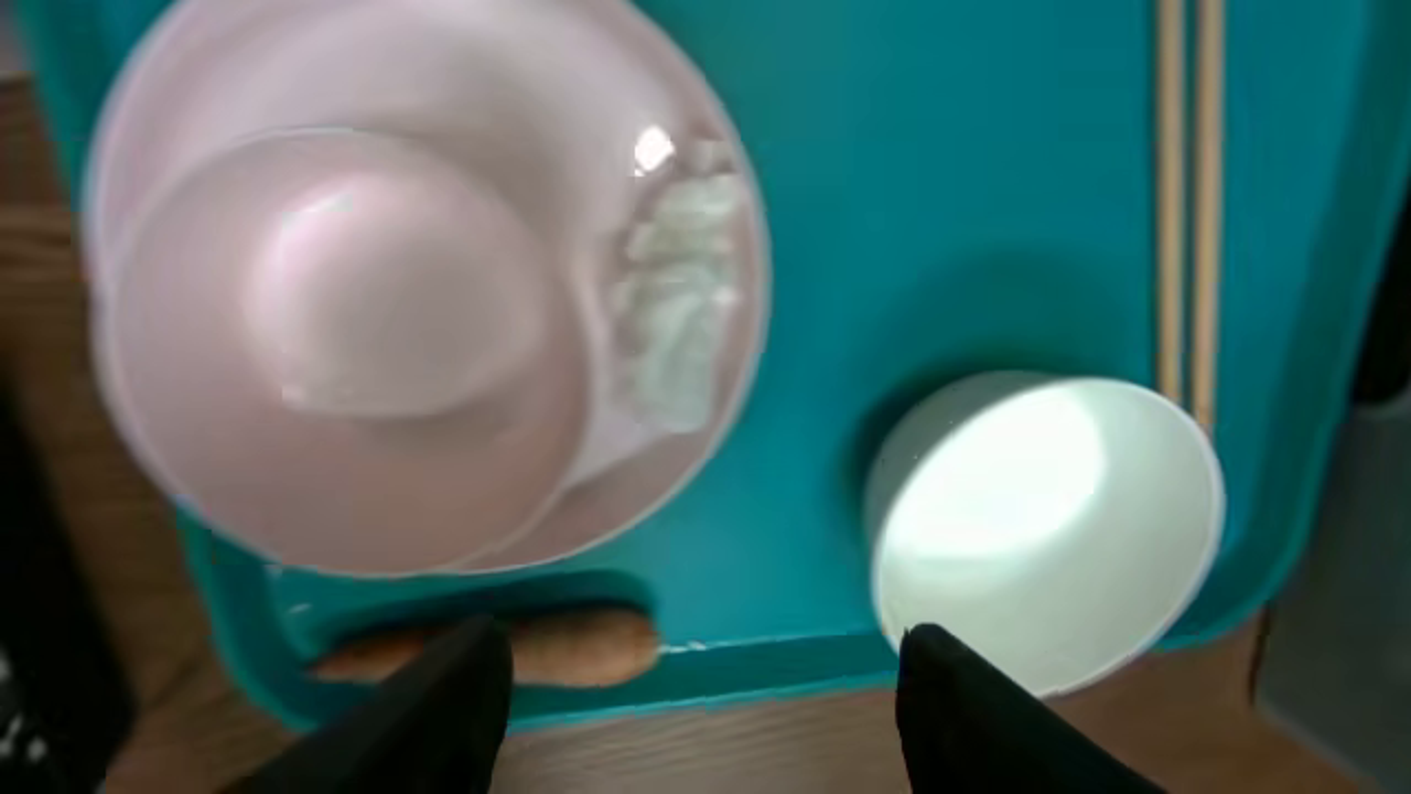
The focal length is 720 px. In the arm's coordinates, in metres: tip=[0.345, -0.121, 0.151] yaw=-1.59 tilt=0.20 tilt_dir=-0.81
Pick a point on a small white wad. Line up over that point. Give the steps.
Small white wad: pixel (671, 298)
Where the gripper would land: (643, 378)
Gap right in the image: about 0.009 m
Gap up in the image: about 0.024 m
Image right, in the arm's axes = (cos(yaw), sin(yaw)) = (cos(-1.59), sin(-1.59)) = (-0.019, -1.000)
Image up, in the arm's axes = (-sin(yaw), cos(yaw)) = (1.000, -0.019)
Move = gap right * image right + gap up * image up = 0.009 * (-0.019, -1.000) + 0.024 * (1.000, -0.019) = (0.024, -0.009) m
Target = tip + move = (0.345, -0.121) + (0.024, -0.009) = (0.369, -0.130) m
Distance to move = sqrt(0.024^2 + (-0.009)^2) = 0.026 m
Lined up already (within 0.02 m)? 0.026 >= 0.02, so no
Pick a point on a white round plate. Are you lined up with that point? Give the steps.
White round plate: pixel (686, 153)
Where the gripper would land: (643, 378)
Gap right in the image: about 0.014 m
Gap up in the image: about 0.065 m
Image right, in the arm's axes = (cos(yaw), sin(yaw)) = (cos(-1.59), sin(-1.59)) = (-0.019, -1.000)
Image up, in the arm's axes = (-sin(yaw), cos(yaw)) = (1.000, -0.019)
Move = gap right * image right + gap up * image up = 0.014 * (-0.019, -1.000) + 0.065 * (1.000, -0.019) = (0.065, -0.015) m
Target = tip + move = (0.345, -0.121) + (0.065, -0.015) = (0.410, -0.136) m
Distance to move = sqrt(0.065^2 + (-0.015)^2) = 0.067 m
Lined up (within 0.02 m)? 0.067 >= 0.02, so no
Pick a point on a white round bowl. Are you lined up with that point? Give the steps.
White round bowl: pixel (1048, 530)
Where the gripper would land: (643, 378)
Gap right in the image: about 0.155 m
Gap up in the image: about -0.070 m
Image right, in the arm's axes = (cos(yaw), sin(yaw)) = (cos(-1.59), sin(-1.59)) = (-0.019, -1.000)
Image up, in the arm's axes = (-sin(yaw), cos(yaw)) = (1.000, -0.019)
Move = gap right * image right + gap up * image up = 0.155 * (-0.019, -1.000) + (-0.070) * (1.000, -0.019) = (-0.073, -0.154) m
Target = tip + move = (0.345, -0.121) + (-0.073, -0.154) = (0.272, -0.275) m
Distance to move = sqrt((-0.073)^2 + (-0.154)^2) = 0.170 m
Lined up (within 0.02 m)? 0.170 >= 0.02, so no
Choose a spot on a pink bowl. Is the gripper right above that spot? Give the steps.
Pink bowl: pixel (331, 287)
Where the gripper would land: (643, 378)
Gap right in the image: about -0.093 m
Gap up in the image: about 0.026 m
Image right, in the arm's axes = (cos(yaw), sin(yaw)) = (cos(-1.59), sin(-1.59)) = (-0.019, -1.000)
Image up, in the arm's axes = (-sin(yaw), cos(yaw)) = (1.000, -0.019)
Move = gap right * image right + gap up * image up = -0.093 * (-0.019, -1.000) + 0.026 * (1.000, -0.019) = (0.028, 0.093) m
Target = tip + move = (0.345, -0.121) + (0.028, 0.093) = (0.373, -0.028) m
Distance to move = sqrt(0.028^2 + 0.093^2) = 0.097 m
Lined up (within 0.02 m)? 0.097 >= 0.02, so no
